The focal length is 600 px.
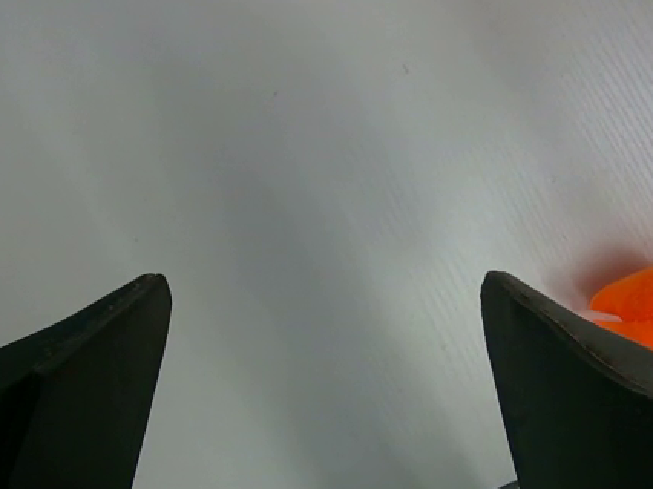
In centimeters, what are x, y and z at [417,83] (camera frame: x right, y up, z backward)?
(5.9, 10.4, -38.1)

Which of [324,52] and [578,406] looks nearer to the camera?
[578,406]

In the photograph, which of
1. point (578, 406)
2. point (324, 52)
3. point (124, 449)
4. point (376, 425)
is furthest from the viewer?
point (376, 425)

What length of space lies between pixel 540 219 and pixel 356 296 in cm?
12.8

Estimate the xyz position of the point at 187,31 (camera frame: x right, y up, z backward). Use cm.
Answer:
(-9.3, 14.2, -39.1)

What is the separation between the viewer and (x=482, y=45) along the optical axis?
37.4 centimetres

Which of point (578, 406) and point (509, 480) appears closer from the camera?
point (578, 406)

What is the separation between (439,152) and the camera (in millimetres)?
384

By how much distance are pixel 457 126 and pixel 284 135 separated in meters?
0.11

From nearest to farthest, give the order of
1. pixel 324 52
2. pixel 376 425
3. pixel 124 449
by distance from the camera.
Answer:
pixel 124 449
pixel 324 52
pixel 376 425

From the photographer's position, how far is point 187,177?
402mm

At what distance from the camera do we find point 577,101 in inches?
14.66

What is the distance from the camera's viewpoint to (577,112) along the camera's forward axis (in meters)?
0.37

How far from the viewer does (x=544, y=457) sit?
0.11m

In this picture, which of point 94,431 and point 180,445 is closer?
point 94,431

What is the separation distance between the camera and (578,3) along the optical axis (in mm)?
365

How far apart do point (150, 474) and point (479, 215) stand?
0.29 m

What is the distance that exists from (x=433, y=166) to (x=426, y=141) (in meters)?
0.02

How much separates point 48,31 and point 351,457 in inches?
14.10

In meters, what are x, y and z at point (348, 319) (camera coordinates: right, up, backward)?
(0.015, -0.050, -0.403)

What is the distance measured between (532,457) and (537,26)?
32.3cm

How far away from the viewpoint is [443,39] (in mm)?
376

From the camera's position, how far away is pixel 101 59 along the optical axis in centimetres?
39.9
